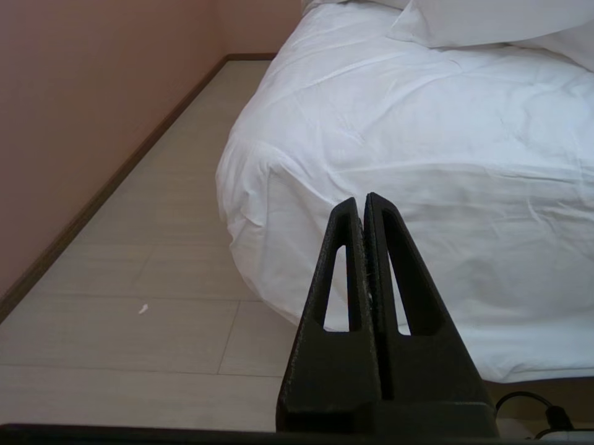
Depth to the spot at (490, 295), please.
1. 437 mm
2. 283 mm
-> 1. 437 mm
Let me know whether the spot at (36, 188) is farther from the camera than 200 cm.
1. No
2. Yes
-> 1. No
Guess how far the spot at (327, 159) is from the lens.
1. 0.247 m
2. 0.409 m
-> 2. 0.409 m
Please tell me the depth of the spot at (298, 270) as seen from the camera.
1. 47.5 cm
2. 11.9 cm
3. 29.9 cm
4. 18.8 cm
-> 1. 47.5 cm
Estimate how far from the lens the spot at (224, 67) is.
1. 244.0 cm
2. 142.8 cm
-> 1. 244.0 cm
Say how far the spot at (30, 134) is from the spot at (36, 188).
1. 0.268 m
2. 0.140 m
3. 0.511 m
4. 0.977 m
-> 2. 0.140 m
